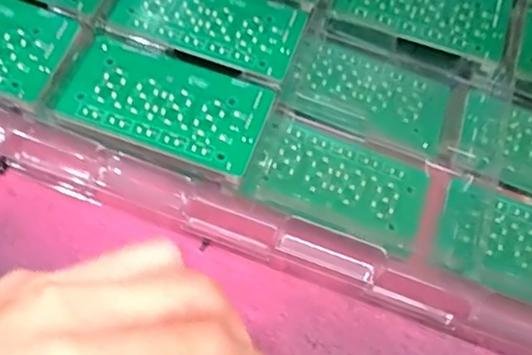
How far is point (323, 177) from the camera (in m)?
0.33
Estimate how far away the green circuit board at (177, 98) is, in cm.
32.7
